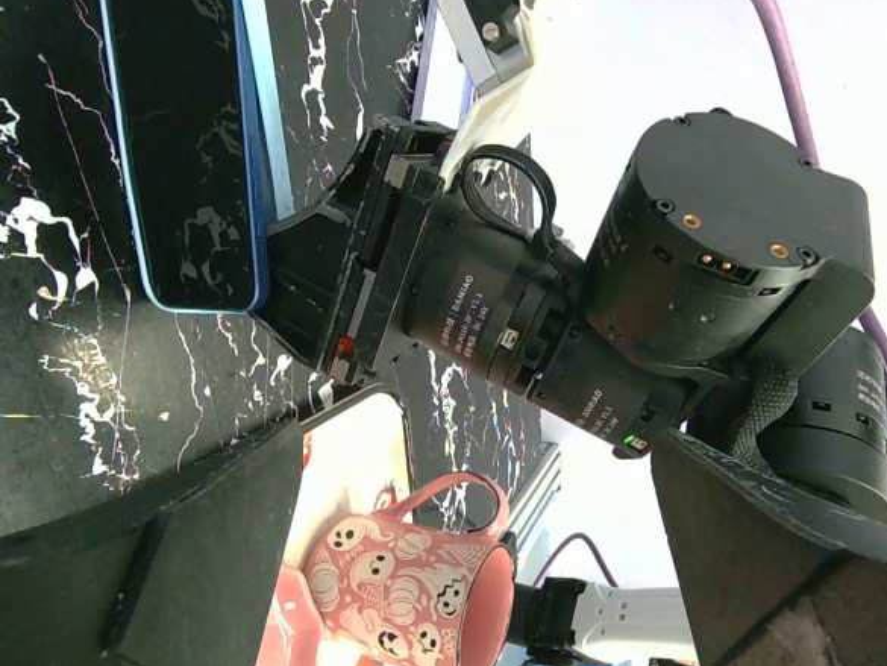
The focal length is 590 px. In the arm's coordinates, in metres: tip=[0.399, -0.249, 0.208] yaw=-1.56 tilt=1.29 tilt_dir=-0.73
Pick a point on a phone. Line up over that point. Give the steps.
Phone: at (193, 155)
Spot straight below the gripper: (19, 390)
Gap right in the picture: about 0.036 m
Gap up in the picture: about 0.092 m
Picture right, in the arm's axes = (cos(yaw), sin(yaw)) = (cos(-1.56), sin(-1.56)) = (0.011, -1.000)
Picture up, in the arm's axes = (-sin(yaw), cos(yaw)) = (1.000, 0.011)
Move = gap right * picture right + gap up * picture up = 0.036 * (0.011, -1.000) + 0.092 * (1.000, 0.011) = (0.092, -0.035) m
New position = tip + move = (0.399, -0.249) + (0.092, -0.035) = (0.491, -0.284) m
Length of the move = sqrt(0.092^2 + (-0.035)^2) = 0.098 m
Lined up before moving (within 0.02 m)? 0.098 >= 0.02, so no
